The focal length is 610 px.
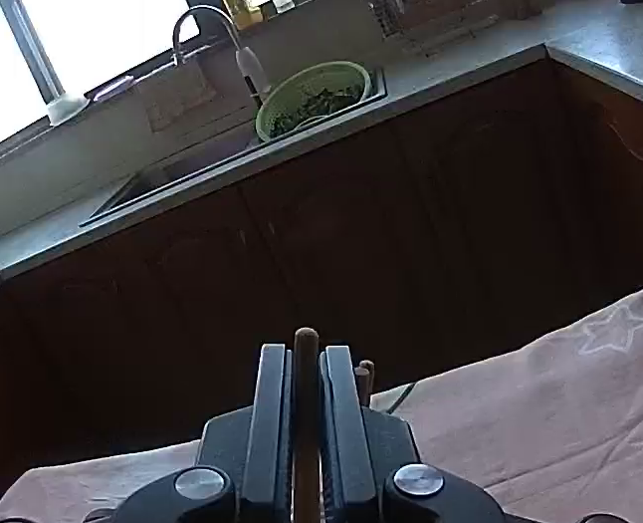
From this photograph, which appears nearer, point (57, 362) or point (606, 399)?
point (606, 399)

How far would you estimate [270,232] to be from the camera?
1.35 m

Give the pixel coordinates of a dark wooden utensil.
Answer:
(306, 343)

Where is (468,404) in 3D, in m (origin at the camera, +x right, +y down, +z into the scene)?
(0.109, 0.108, 0.440)

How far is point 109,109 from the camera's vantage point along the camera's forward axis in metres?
1.83

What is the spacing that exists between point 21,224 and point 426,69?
5.097 ft

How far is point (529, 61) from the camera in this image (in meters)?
1.15

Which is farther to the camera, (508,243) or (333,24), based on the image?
(333,24)

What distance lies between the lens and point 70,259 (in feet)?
4.64

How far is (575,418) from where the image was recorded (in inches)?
14.81

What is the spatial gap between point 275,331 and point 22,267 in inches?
26.23

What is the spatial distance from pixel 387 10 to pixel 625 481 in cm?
140.7

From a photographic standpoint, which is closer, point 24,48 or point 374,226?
point 374,226

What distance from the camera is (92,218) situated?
1.47 metres

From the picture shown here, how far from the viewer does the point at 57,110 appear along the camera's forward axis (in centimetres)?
191.7

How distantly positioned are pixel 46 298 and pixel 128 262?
0.897 ft

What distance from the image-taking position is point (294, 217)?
1.33 metres

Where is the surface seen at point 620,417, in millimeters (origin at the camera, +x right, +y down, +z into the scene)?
(193, 105, 356)
